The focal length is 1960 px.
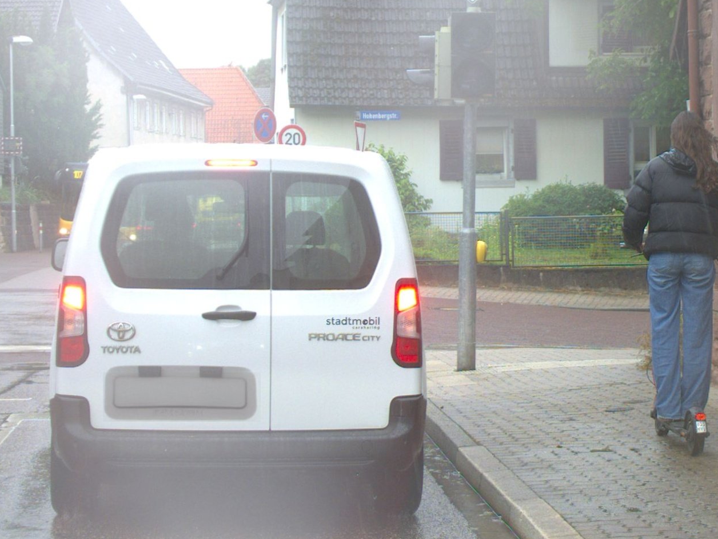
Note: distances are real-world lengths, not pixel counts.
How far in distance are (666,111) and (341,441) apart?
101 ft

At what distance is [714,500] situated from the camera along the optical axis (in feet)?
30.2

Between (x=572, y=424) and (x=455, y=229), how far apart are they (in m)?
23.1

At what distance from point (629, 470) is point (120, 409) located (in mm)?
2977

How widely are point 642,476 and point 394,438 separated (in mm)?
1803

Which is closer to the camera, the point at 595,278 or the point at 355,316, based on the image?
the point at 355,316

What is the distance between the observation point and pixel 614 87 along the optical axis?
136 ft

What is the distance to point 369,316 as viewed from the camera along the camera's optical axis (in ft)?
29.1

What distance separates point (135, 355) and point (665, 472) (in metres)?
3.04

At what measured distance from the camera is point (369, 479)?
29.2ft

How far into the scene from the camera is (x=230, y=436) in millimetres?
8802

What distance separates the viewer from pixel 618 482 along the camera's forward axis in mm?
9898

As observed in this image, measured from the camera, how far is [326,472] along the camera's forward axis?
8811 millimetres

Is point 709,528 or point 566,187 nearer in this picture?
point 709,528

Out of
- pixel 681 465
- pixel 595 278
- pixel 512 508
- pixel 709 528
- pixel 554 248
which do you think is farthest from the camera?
pixel 554 248

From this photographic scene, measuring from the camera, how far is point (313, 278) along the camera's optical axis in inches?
348

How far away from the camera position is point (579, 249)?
1482 inches

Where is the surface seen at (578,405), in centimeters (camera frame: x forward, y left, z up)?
(1378, -155, -95)

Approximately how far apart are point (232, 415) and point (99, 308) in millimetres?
812

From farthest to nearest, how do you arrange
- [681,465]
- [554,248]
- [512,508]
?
[554,248], [681,465], [512,508]

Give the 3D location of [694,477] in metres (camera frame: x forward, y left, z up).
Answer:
(10.41, -1.78, -1.10)

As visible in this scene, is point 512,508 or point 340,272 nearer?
point 340,272

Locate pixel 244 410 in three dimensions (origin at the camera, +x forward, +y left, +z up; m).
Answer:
(8.84, 0.52, -0.63)
